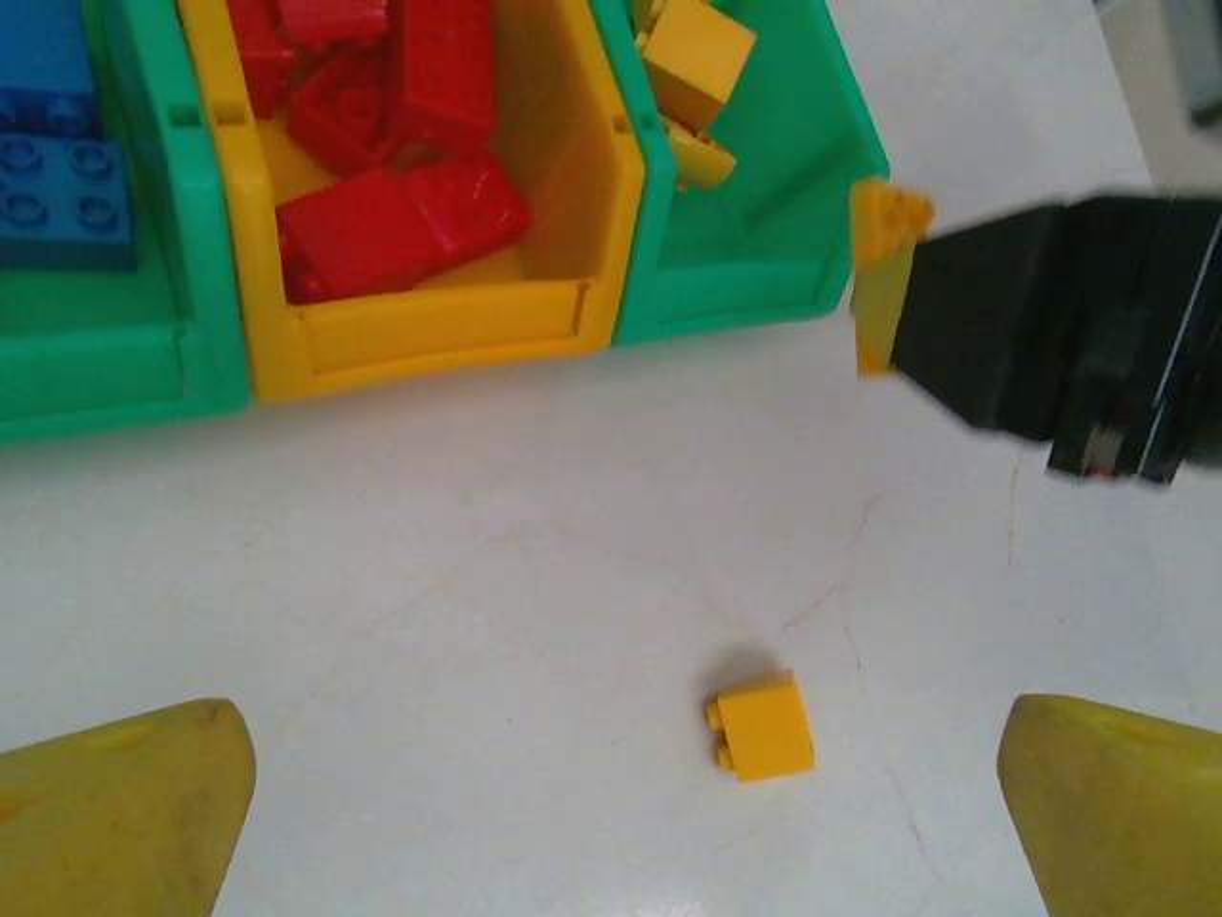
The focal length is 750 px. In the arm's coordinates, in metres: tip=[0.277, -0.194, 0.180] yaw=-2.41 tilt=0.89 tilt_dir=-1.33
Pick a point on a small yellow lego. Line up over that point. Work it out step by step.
Small yellow lego: at (764, 728)
Where the gripper would land: (359, 717)
Error right in the picture ≈ 0.142 m
Error up in the picture ≈ -0.007 m
Picture right, in the arm's axes = (cos(yaw), sin(yaw)) = (cos(-2.41), sin(-2.41)) = (-0.744, -0.668)
Picture up, in the arm's axes = (-sin(yaw), cos(yaw)) = (0.668, -0.744)
Move = error right · picture right + error up · picture up = 0.142 · (-0.744, -0.668) + (-0.007) · (0.668, -0.744) = (-0.110, -0.090) m
Goal = tip + move = (0.277, -0.194) + (-0.110, -0.090) = (0.167, -0.284) m
Length of the move = √((-0.110)² + (-0.090)²) = 0.142 m
Already lined up (within 0.02 m)? 0.142 ≥ 0.02, so no
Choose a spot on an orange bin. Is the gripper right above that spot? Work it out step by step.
Orange bin: at (440, 325)
Where the gripper would land: (359, 717)
Error right in the picture ≈ 0.005 m
Error up in the picture ≈ 0.114 m
Picture right, in the arm's axes = (cos(yaw), sin(yaw)) = (cos(-2.41), sin(-2.41)) = (-0.744, -0.668)
Picture up, in the arm's axes = (-sin(yaw), cos(yaw)) = (0.668, -0.744)
Move = error right · picture right + error up · picture up = 0.005 · (-0.744, -0.668) + 0.114 · (0.668, -0.744) = (0.072, -0.088) m
Goal = tip + move = (0.277, -0.194) + (0.072, -0.088) = (0.349, -0.282) m
Length of the move = √(0.072² + (-0.088)²) = 0.114 m
Lined up (within 0.02 m)? 0.114 ≥ 0.02, so no
